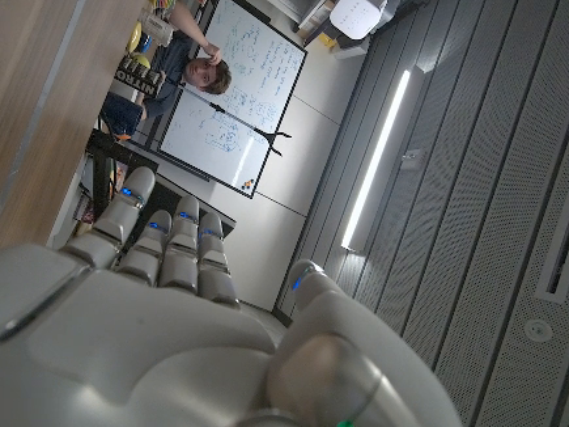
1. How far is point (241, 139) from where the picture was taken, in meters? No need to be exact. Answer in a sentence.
In camera coordinates, point (241, 139) has a depth of 2.24 m.
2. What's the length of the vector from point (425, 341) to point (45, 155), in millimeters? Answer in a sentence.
Measured point to point, point (425, 341) and point (45, 155) are 1666 mm apart.
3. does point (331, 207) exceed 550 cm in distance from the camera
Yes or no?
No.
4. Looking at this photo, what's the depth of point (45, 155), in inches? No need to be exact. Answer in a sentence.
Along the camera's viewing axis, point (45, 155) is 14 in out.
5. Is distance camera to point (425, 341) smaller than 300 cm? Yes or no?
Yes.
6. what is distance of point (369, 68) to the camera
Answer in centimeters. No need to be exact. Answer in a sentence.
From the viewpoint of this photo, point (369, 68) is 289 cm away.
